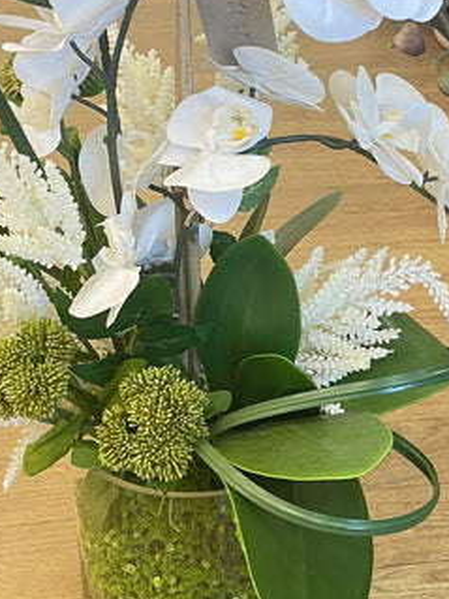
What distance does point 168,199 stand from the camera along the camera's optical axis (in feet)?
2.40

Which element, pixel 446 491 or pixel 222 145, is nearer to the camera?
pixel 222 145

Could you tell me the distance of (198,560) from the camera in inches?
32.7

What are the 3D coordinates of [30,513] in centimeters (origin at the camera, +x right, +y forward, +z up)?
(-18, 115, -20)

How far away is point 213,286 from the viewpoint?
813 millimetres

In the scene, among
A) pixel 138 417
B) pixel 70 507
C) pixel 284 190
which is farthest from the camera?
pixel 284 190

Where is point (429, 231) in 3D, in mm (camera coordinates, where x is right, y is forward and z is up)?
(287, 1705, 95)

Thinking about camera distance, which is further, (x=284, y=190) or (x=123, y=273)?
(x=284, y=190)

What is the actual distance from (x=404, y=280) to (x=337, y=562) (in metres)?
0.19

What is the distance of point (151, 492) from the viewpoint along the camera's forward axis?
81cm

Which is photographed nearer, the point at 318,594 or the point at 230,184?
the point at 230,184

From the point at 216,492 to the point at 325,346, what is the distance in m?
0.12

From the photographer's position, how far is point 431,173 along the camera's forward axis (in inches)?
27.6

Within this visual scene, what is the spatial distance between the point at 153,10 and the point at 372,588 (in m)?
2.02

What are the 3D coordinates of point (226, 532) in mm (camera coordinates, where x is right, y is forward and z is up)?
(1, 822, -153)

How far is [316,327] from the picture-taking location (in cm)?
83

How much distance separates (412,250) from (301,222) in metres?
0.75

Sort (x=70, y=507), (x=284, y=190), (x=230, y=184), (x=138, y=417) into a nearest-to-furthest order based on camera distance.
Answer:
(x=230, y=184) < (x=138, y=417) < (x=70, y=507) < (x=284, y=190)

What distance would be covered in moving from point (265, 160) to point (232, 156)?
2 centimetres

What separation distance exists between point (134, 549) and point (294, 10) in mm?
427

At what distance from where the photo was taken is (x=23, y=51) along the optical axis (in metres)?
0.66

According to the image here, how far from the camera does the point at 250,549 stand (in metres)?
0.74

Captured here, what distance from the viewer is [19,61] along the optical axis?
649 millimetres
